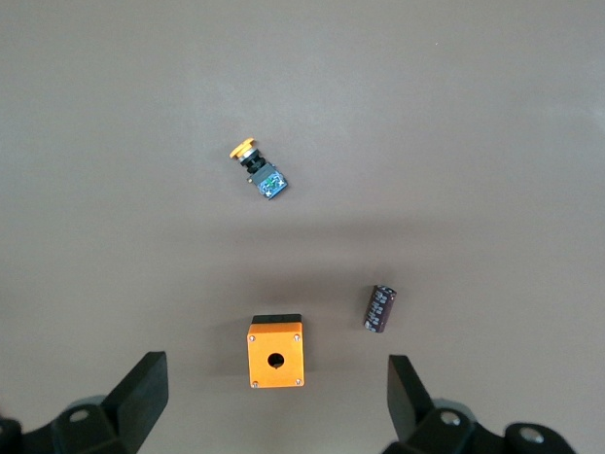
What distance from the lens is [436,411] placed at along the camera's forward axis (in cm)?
10.9

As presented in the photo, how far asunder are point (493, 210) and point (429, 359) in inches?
9.45

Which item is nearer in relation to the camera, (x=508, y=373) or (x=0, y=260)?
(x=0, y=260)

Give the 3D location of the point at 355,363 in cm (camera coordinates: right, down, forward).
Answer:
(8.0, 20.5, 56.6)

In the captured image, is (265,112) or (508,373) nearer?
(265,112)

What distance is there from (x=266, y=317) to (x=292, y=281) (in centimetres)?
6.4

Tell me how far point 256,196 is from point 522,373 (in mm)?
486

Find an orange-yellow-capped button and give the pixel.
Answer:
[257,169]

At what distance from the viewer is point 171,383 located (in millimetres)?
569

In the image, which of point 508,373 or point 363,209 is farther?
point 508,373

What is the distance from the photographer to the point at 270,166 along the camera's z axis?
0.486 m

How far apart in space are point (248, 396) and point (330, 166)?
36.7 cm

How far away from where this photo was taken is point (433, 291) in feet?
1.792

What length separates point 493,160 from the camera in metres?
0.514

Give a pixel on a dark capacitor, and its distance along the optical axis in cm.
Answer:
(380, 307), 52.5 cm

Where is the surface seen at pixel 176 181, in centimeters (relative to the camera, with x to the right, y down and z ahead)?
(-17.2, -6.3, 51.6)

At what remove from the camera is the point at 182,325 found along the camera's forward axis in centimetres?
55.3

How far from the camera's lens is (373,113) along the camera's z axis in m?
0.502

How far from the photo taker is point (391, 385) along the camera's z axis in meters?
0.142
